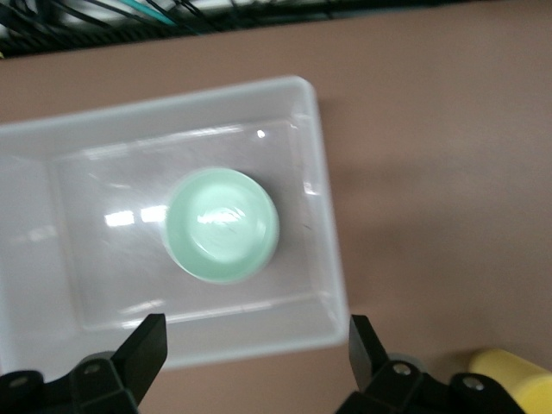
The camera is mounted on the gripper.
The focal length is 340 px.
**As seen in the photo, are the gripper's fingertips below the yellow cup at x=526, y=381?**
No.

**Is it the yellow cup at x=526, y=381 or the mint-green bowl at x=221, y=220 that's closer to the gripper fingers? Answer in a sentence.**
The mint-green bowl is nearer.

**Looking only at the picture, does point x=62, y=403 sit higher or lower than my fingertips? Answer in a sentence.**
In the picture, point x=62, y=403 appears lower than the fingertips.

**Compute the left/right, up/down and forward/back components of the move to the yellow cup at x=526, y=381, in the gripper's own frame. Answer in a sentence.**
You'd move 251 mm right, 118 mm down and 150 mm forward.

